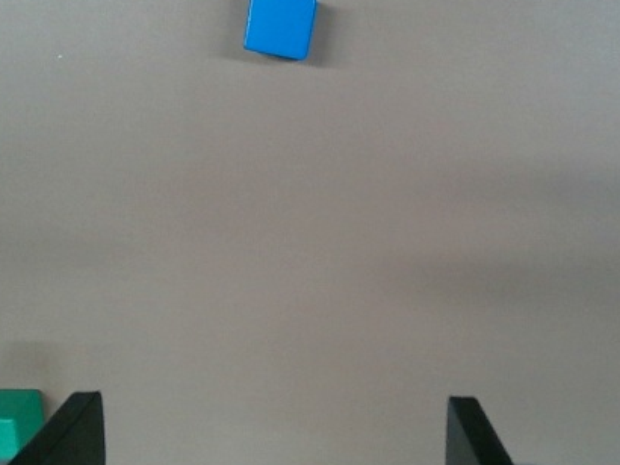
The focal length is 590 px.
From the tips of the fingers, how far is it to the blue block seen at (x=280, y=20)? Report lengths in millimetres. Answer in a sentence.
I'd put it at 344 millimeters.

